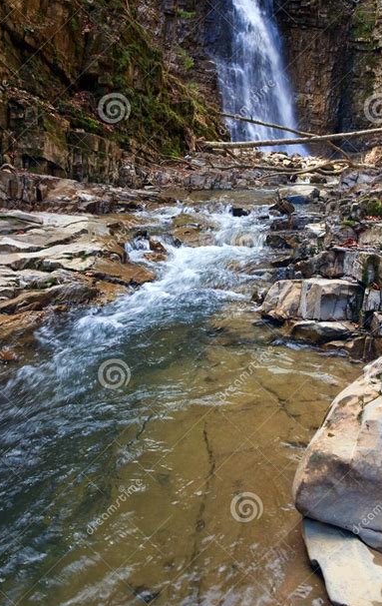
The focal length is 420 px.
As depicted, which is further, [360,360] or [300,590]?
[360,360]

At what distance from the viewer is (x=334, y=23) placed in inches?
1113

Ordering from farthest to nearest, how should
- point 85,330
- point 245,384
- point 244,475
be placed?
point 85,330
point 245,384
point 244,475

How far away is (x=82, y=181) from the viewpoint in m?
12.6

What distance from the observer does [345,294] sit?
5.50 metres

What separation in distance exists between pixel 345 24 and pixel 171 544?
110 ft

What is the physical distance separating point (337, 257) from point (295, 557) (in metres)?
4.48

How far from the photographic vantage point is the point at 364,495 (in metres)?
2.43

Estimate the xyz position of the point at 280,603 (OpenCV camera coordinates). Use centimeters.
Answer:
(47, 158, 216)

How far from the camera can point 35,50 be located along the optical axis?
1228 centimetres

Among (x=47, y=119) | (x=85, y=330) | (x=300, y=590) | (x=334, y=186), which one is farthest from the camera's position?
(x=334, y=186)

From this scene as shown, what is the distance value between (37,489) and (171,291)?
15.8 ft

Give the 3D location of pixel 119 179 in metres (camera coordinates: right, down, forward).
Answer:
(-2.36, -4.03, 13.80)

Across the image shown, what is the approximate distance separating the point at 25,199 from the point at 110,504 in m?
9.17

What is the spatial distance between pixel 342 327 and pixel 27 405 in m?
3.81

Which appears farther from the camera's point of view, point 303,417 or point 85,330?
point 85,330

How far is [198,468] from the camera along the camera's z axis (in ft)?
10.4

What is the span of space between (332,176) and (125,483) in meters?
16.3

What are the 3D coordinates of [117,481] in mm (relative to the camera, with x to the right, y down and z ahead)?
(-554, 1339, 3077)

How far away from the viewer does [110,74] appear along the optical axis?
47.6 ft

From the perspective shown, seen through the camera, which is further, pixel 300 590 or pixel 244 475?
pixel 244 475

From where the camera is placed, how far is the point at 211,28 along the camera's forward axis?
2630 centimetres

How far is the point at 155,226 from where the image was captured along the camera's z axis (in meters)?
10.5
